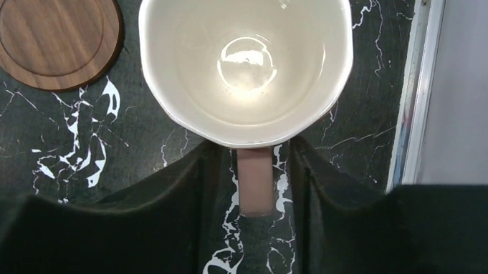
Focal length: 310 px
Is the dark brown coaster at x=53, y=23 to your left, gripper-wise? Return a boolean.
true
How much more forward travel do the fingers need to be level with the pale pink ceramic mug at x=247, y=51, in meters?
Close to 0.031 m.
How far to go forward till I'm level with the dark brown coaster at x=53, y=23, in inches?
4.0 in ahead.
